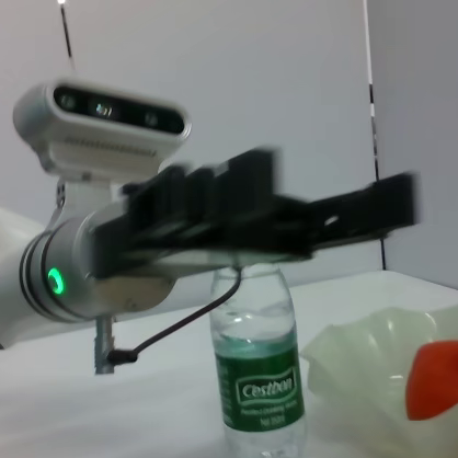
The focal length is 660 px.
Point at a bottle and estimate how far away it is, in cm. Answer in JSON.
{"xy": [253, 325], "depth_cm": 44.0}
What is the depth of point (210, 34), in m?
0.882
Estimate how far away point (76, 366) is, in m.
0.723
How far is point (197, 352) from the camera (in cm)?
72.5
